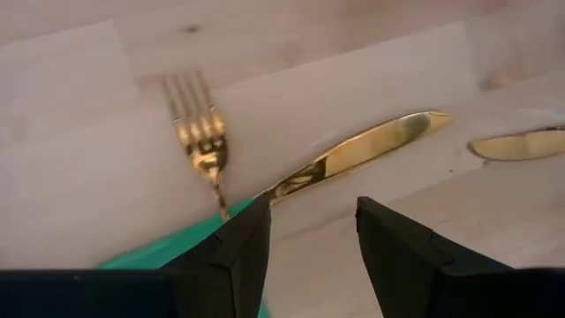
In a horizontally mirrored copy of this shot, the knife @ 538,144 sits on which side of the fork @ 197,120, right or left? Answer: left
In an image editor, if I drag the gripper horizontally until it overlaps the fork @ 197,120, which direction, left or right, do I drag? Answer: left
